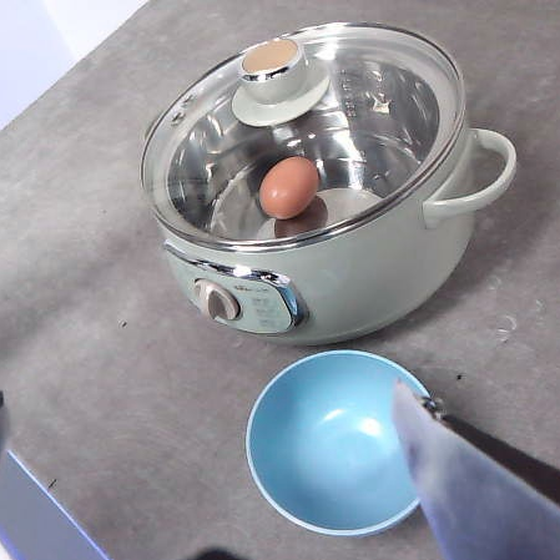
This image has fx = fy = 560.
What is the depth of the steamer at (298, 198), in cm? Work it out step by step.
Actual span ≈ 23.9 cm
Endpoints: (178, 282), (464, 83)
Span in pixels = √((464 - 178)² + (282 - 83)²) = 348 px
Distance from the camera = focal length · actual span / span in pixels = 560 · 23.9 / 348 = 38.5 cm
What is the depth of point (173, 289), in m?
0.552
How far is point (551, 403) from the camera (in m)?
0.369
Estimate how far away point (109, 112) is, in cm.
79.9
